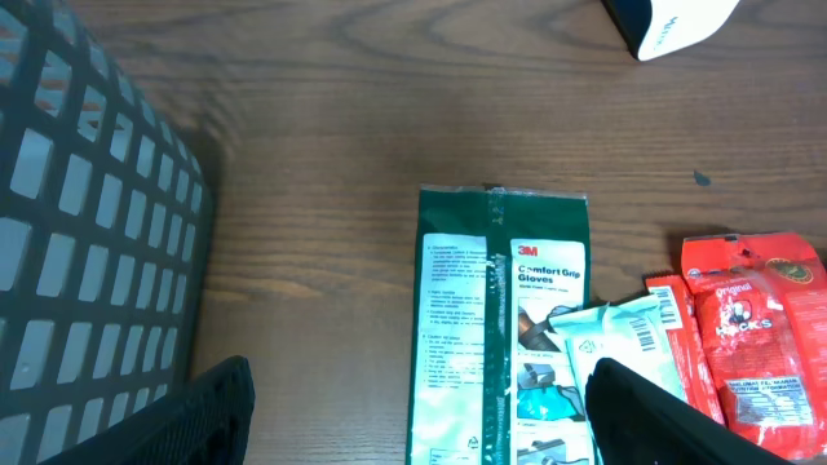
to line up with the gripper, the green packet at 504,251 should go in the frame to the left.
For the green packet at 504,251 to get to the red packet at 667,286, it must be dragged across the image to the right.
